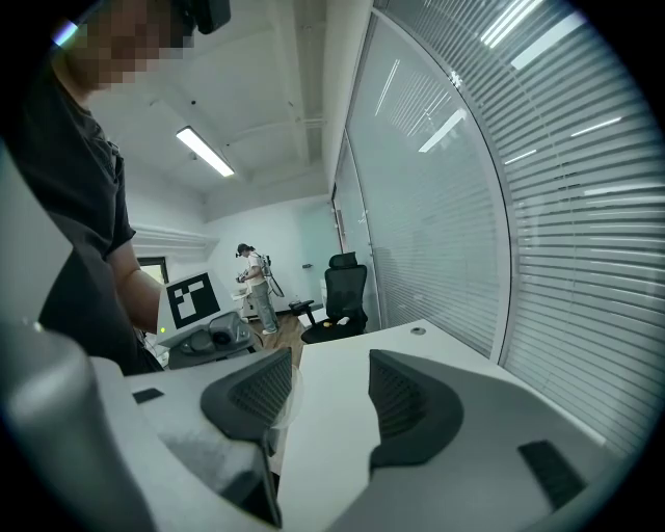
<question>Camera distance of the person located at (x=255, y=287)? Round it. Reply in plain English.</question>
<answer>I'd say 2.5 meters.</answer>
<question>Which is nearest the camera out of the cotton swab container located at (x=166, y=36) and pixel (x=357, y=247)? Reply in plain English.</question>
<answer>I can't tell, because I don't see any cotton swab container.</answer>
